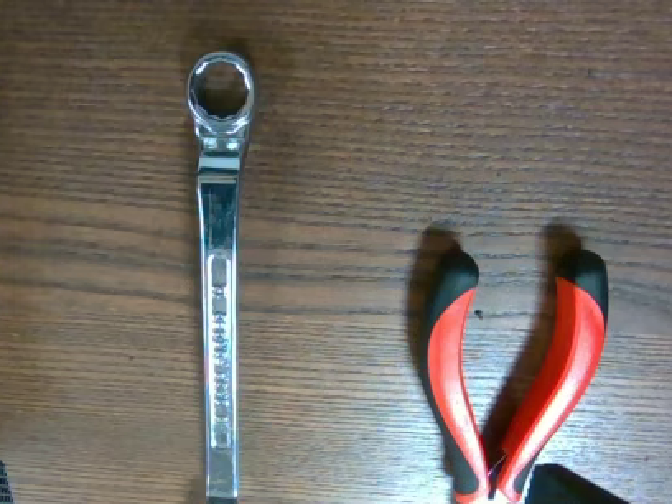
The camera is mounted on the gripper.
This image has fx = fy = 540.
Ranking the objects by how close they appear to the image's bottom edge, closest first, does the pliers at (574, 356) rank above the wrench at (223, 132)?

yes

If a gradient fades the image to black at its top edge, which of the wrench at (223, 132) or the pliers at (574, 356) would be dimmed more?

the wrench

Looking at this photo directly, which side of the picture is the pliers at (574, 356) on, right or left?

right

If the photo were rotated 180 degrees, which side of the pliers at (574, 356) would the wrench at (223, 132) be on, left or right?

right

